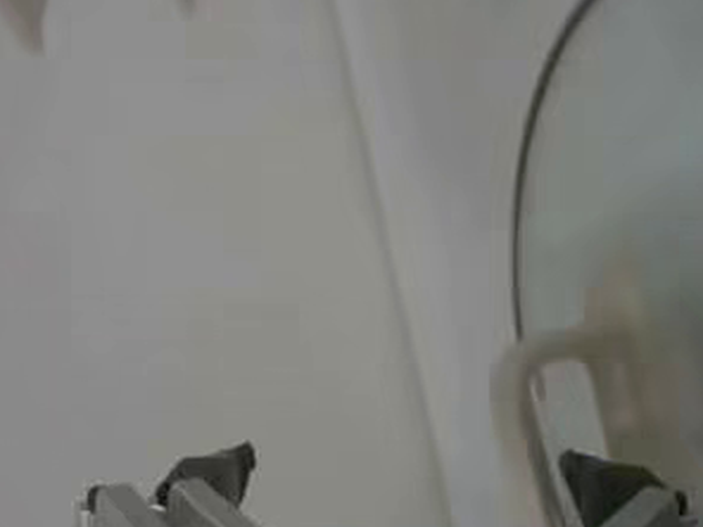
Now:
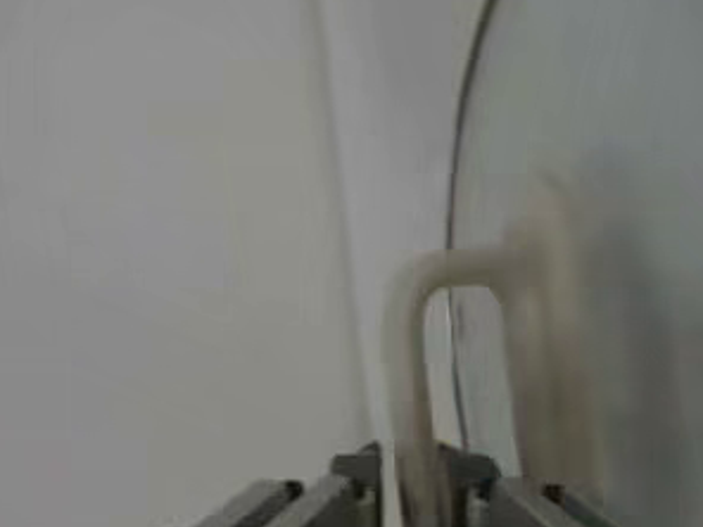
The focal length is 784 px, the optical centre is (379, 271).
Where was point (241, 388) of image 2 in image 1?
[317, 453]
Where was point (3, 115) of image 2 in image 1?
[77, 223]
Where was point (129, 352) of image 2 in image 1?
[211, 430]
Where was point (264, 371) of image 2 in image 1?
[338, 435]
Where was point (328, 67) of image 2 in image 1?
[371, 149]
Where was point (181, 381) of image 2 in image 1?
[262, 452]
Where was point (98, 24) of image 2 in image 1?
[154, 130]
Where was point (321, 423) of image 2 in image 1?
[396, 479]
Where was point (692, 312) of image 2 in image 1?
out of view
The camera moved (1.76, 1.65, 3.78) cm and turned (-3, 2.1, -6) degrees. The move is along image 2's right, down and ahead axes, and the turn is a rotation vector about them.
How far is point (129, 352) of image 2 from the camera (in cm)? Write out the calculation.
Match in image 1: (211, 430)
Lens distortion: small
With the camera's turn undone = (211, 430) rotated by (3, -2.1, 6) degrees = (169, 369)
Parallax in x = 169 - 129 = 40 px
Pixels from centre = 169 - 379 = -210 px
Depth = (focal length * move right - pixels from centre * move ahead) / parallax = (784 * 1.76 - (-210) * 3.78) / 40 = (1379.84 - (-793.8)) / 40 = 2173.64 / 40 = 54.3 cm
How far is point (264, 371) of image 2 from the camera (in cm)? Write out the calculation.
Match in image 1: (338, 435)
Lens distortion: small
With the camera's turn undone = (338, 435) rotated by (3, -2.1, 6) degrees = (295, 386)
Parallax in x = 295 - 264 = 31 px
Pixels from centre = 295 - 379 = -84 px
Depth = (focal length * move right - pixels from centre * move ahead) / parallax = (784 * 1.76 - (-84) * 3.78) / 31 = (1379.84 - (-317.52)) / 31 = 1697.36 / 31 = 54.8 cm
